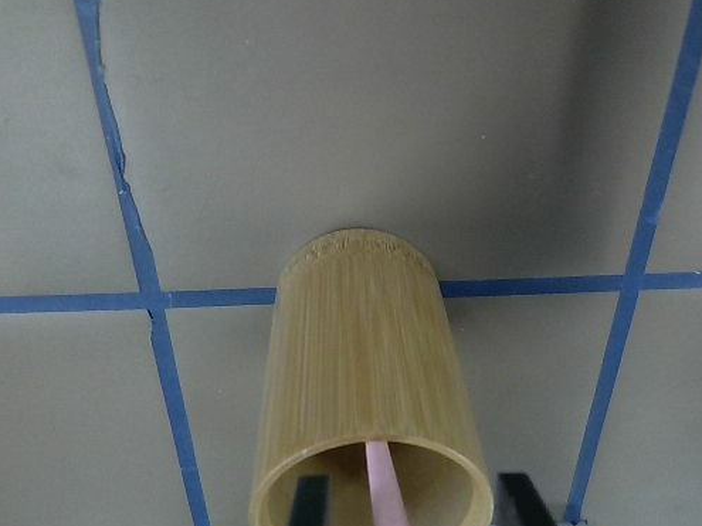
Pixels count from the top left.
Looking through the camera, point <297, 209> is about 0.298m away.
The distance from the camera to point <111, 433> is 0.369m.
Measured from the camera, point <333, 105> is 0.273m away.
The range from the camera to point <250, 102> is 0.272m.
